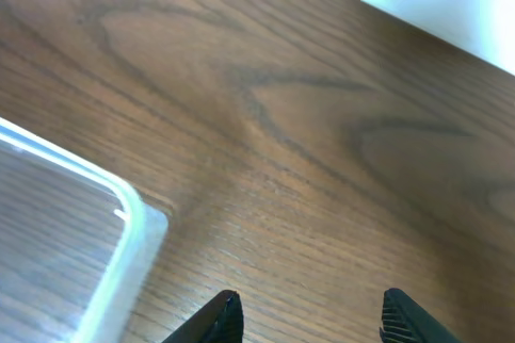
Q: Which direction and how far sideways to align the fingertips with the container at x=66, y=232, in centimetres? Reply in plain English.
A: That's 15.5 centimeters to the left.
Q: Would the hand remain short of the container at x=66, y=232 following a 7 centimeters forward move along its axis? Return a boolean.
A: True
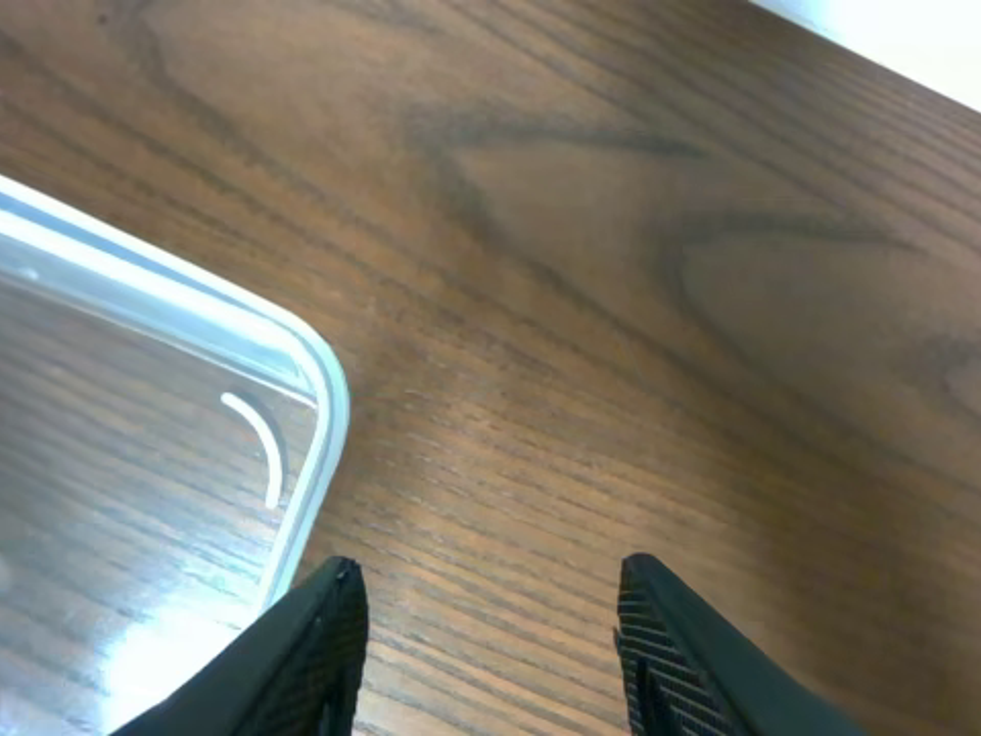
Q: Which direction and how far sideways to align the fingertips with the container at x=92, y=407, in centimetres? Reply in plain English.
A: That's 12.2 centimeters to the left.
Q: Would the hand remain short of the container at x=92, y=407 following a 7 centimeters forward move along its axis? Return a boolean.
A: True
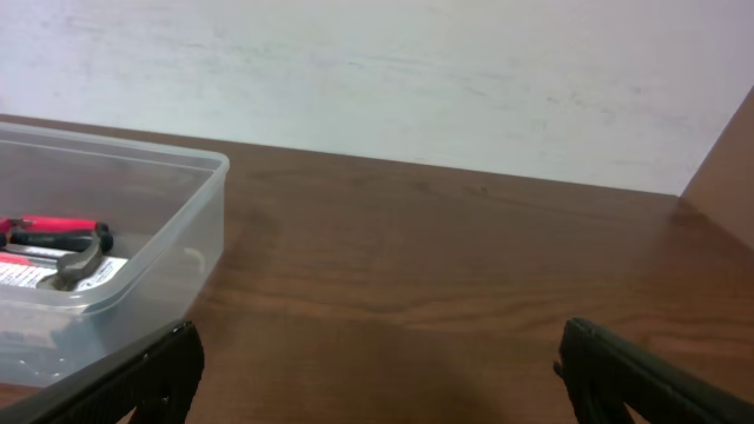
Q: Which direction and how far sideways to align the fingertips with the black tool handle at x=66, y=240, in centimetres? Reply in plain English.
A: That's 27.1 centimeters to the left.
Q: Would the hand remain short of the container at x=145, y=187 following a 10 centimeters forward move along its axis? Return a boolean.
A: True
